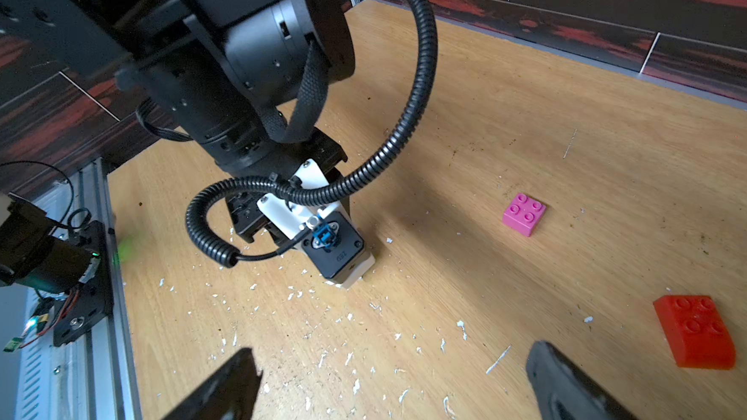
How much approach distance remains between the fingertips and the red studded plastic brick seen at 698,337? Answer: Roughly 3.5 inches.
Relative to my gripper, is the red studded plastic brick seen at 698,337 on the left or the right? Answer: I'm going with right.
Do I correct left or right to get aligned with the pink studded plastic brick seen at 525,209? Answer: Pretty sure it's right.
Looking down the gripper's axis, how far ahead of the tips is the pink studded plastic brick seen at 525,209? Answer: 8.1 inches.
